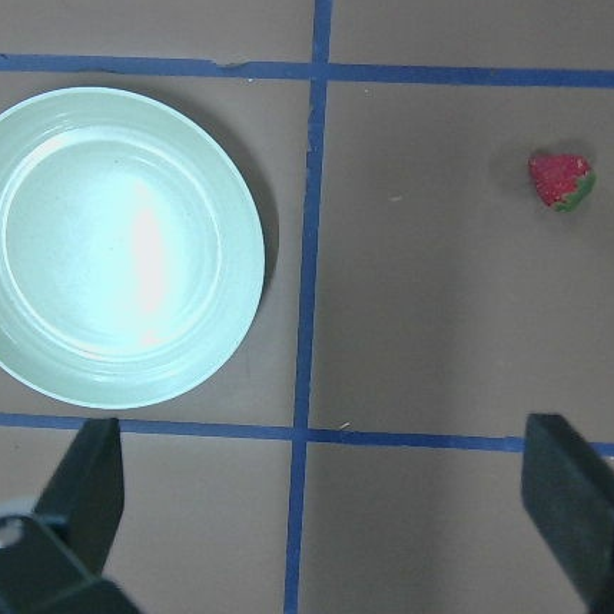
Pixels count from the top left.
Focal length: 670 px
Q: Is the pale mint plate @ (x=100, y=234) lost if only the right half of the frame is kept?
A: yes
Q: Suppose the red strawberry @ (x=563, y=176) gets bumped rightward in the photo. Does that move it toward the centre?
A: no
Q: Pulling the pale mint plate @ (x=100, y=234) to centre it in the picture: is the trailing edge its left or right side?
A: left
